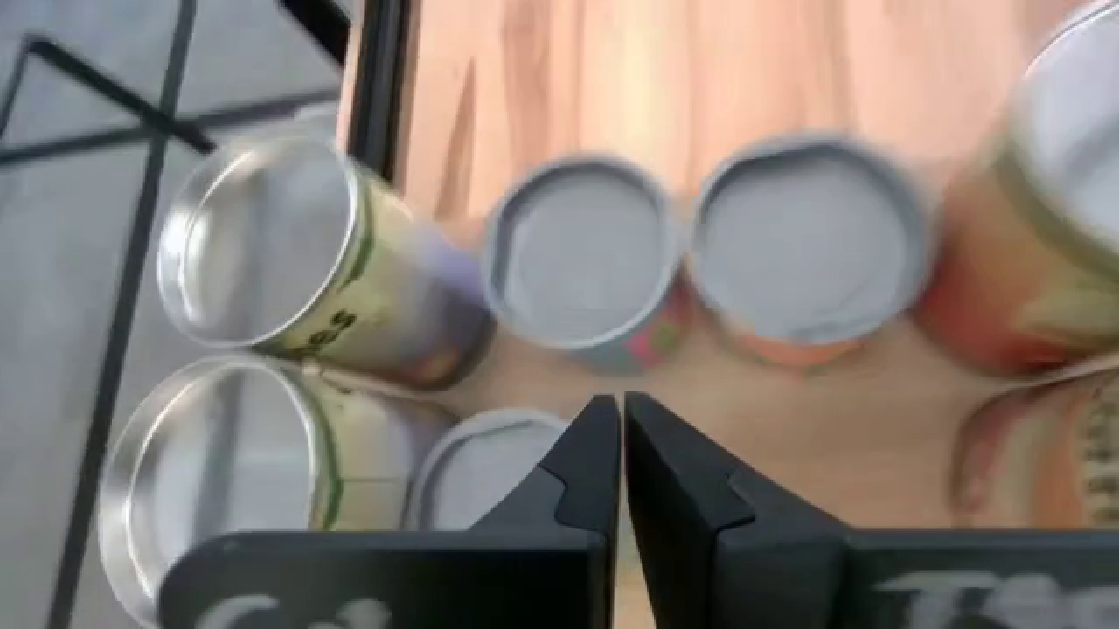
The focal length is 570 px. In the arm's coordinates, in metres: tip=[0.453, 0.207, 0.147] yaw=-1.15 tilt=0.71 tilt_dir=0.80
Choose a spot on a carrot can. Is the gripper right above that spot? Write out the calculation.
Carrot can: pixel (1016, 308)
Where the gripper would land: (625, 423)
Error right in the image ≈ 0.090 m
Error up in the image ≈ 0.030 m
Image right, in the arm's axes = (cos(yaw), sin(yaw)) = (cos(-1.15), sin(-1.15)) = (0.408, -0.913)
Image up, in the arm's axes = (-sin(yaw), cos(yaw)) = (0.913, 0.408)
Move = error right × image right + error up × image up = 0.090 × (0.408, -0.913) + 0.030 × (0.913, 0.408) = (0.064, -0.070) m
New position = tip + move = (0.453, 0.207) + (0.064, -0.070) = (0.517, 0.137) m
Distance to move = √(0.064² + (-0.070)²) = 0.095 m
Lined up (within 0.02 m)? 0.095 ≥ 0.02, so no
